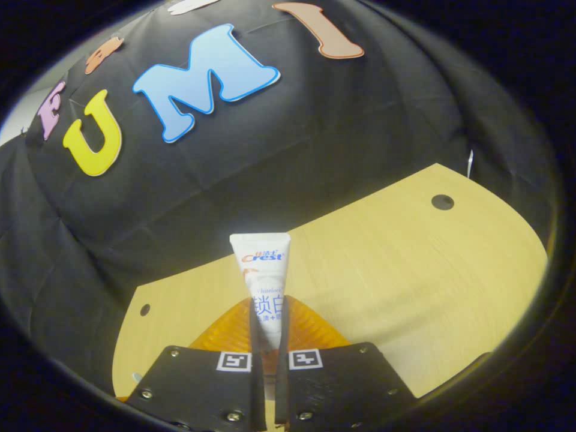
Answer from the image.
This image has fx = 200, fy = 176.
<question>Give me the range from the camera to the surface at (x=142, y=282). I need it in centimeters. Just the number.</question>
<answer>60.5</answer>
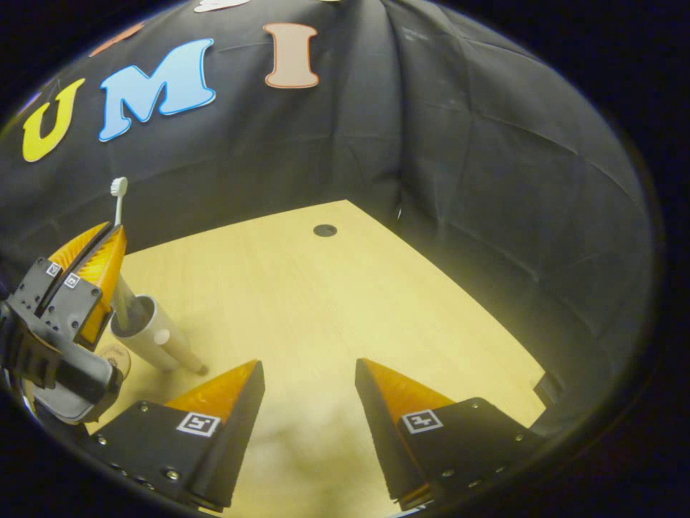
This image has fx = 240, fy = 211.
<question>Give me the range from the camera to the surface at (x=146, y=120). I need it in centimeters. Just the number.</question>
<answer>29.2</answer>
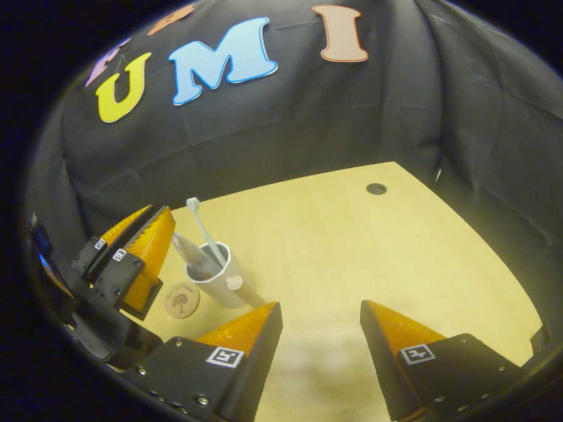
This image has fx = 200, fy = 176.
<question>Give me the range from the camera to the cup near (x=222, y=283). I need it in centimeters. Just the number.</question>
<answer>24.3</answer>
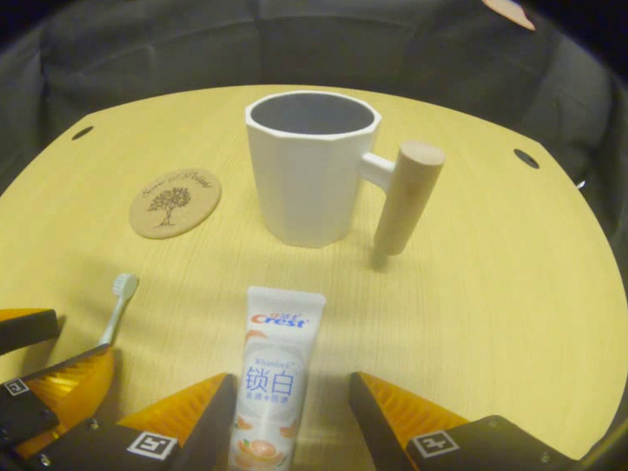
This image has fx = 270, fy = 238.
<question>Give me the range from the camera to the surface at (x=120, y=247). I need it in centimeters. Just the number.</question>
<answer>17.6</answer>
